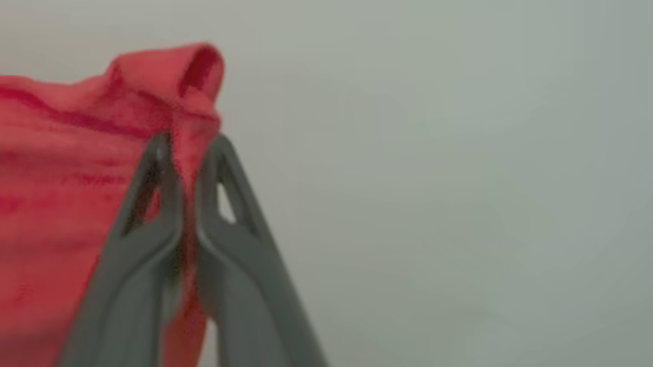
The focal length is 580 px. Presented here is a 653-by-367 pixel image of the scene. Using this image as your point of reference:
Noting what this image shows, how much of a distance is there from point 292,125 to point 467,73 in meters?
0.085

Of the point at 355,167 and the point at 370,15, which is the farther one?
the point at 355,167

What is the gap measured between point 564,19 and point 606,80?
0.132ft

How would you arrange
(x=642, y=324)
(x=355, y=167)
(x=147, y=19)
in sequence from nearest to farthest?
(x=147, y=19)
(x=355, y=167)
(x=642, y=324)

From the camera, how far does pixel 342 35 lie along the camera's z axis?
0.271 m

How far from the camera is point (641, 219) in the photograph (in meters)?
0.355

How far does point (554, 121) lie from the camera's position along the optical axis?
12.31 inches

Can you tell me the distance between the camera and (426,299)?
375 mm

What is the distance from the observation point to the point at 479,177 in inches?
12.87

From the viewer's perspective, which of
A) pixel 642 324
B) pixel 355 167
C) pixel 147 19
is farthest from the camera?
pixel 642 324

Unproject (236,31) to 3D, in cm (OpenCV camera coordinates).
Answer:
(-4.0, -7.1, 26.1)

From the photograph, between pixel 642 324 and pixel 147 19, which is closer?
pixel 147 19

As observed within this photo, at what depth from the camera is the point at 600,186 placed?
0.339m

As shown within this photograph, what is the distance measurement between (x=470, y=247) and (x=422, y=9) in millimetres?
145

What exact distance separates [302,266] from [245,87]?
0.121m

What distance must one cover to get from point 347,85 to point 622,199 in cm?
16.3

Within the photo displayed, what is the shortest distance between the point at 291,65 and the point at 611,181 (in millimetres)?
178

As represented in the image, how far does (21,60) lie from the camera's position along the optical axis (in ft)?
0.824

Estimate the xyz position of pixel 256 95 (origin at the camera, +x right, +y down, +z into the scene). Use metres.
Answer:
(-0.034, -0.043, 0.282)

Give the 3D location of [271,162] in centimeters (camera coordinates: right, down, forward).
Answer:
(-2.8, -1.1, 30.6)

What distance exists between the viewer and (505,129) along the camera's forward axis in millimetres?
312

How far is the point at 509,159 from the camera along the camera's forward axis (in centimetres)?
32.3

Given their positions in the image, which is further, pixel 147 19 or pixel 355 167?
pixel 355 167
